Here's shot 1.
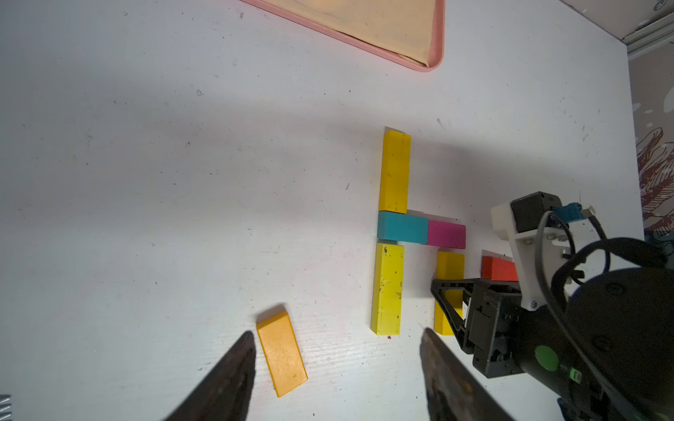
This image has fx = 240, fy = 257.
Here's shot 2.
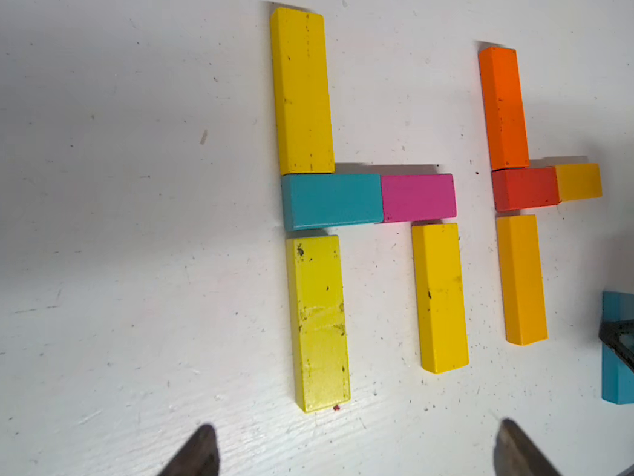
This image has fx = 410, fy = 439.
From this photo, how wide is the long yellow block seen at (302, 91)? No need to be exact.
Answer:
roughly 3 centimetres
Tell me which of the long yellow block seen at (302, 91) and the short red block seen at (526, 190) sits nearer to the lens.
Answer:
the long yellow block
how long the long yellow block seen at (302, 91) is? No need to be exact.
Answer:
roughly 9 centimetres
